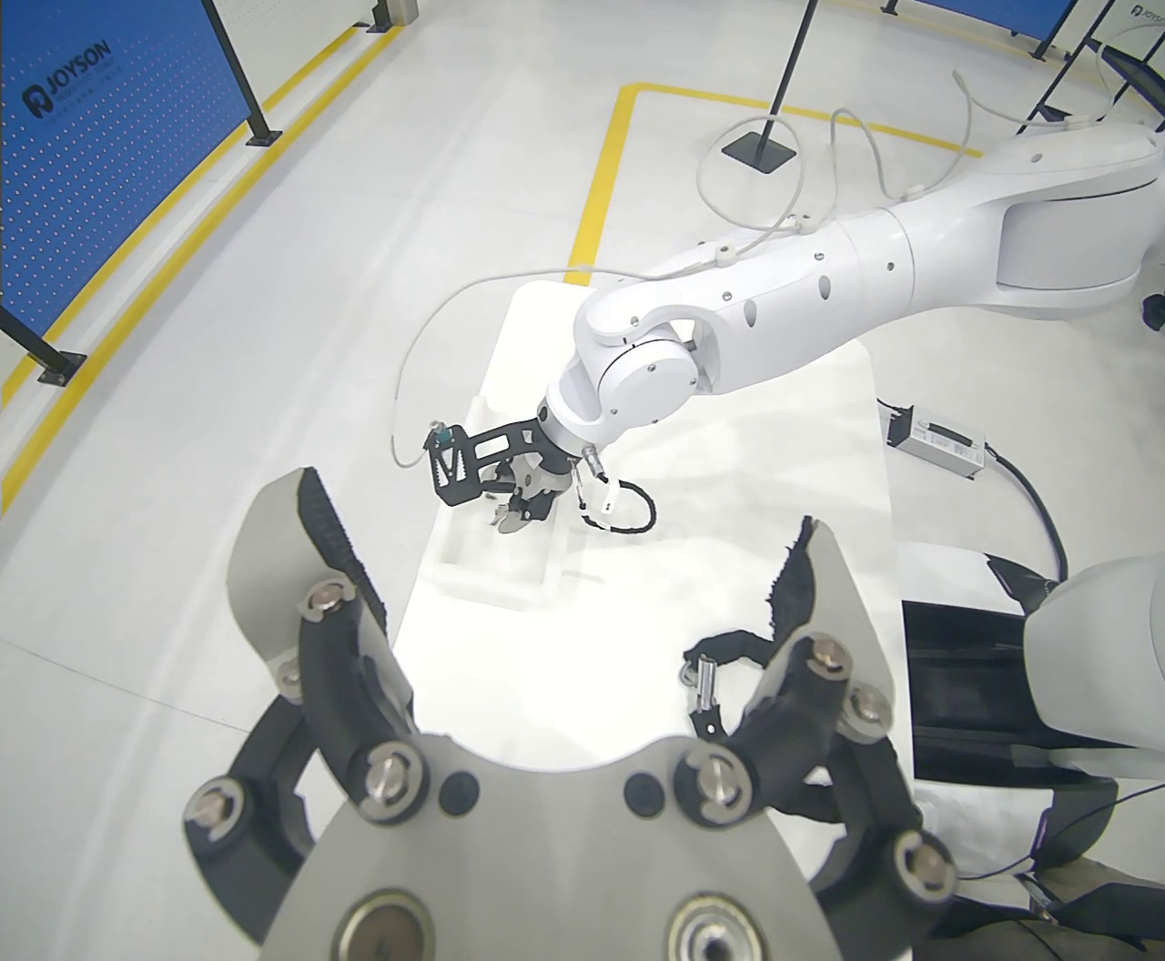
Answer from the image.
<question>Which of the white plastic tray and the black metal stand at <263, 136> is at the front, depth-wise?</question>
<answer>the white plastic tray</answer>
